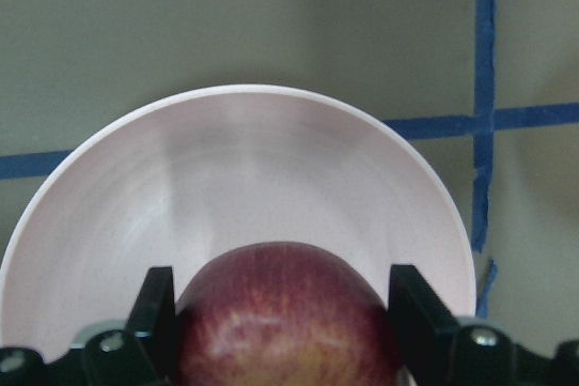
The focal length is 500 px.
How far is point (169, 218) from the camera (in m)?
0.216
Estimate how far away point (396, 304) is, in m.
0.144
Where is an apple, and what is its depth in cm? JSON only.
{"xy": [287, 345], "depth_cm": 12.9}
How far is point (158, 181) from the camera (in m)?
0.211
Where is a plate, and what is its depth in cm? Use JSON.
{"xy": [205, 172], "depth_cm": 21.4}
